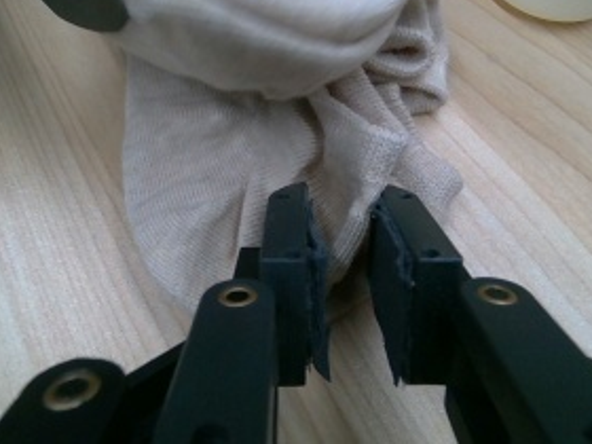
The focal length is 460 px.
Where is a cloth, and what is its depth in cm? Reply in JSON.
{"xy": [282, 43], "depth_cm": 8.6}
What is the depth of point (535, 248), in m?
0.119
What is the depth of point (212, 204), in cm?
10.0
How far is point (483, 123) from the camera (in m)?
0.135
